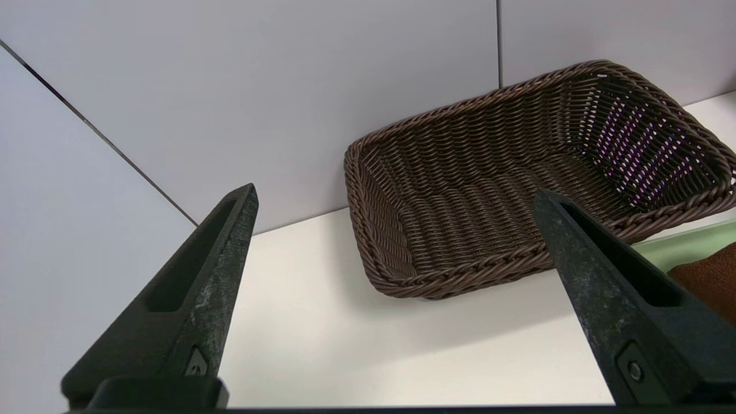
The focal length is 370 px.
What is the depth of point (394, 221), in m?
0.422
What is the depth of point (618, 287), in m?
0.078
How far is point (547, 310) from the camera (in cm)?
34.0
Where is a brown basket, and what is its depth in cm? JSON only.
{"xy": [459, 276], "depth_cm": 27.8}
